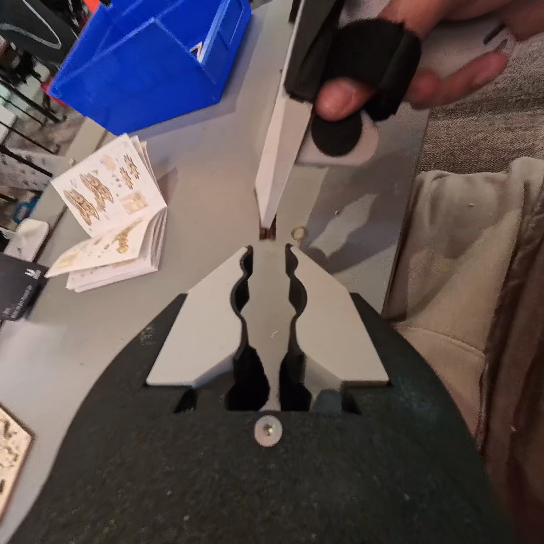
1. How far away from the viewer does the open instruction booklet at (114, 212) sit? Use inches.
12.7 in
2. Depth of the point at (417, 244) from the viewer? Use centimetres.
17.0 cm
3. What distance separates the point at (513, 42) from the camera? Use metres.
0.810 m
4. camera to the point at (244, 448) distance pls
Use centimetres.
4.7 cm
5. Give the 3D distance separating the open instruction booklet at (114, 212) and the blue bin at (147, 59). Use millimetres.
191 mm
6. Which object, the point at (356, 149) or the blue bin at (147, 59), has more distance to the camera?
The blue bin at (147, 59)
